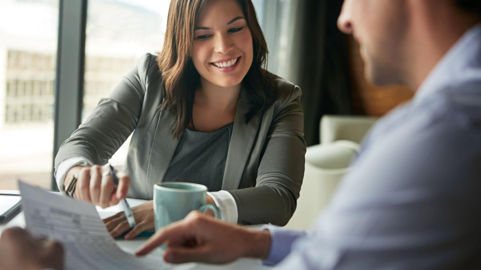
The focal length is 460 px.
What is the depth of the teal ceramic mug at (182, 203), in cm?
82.1
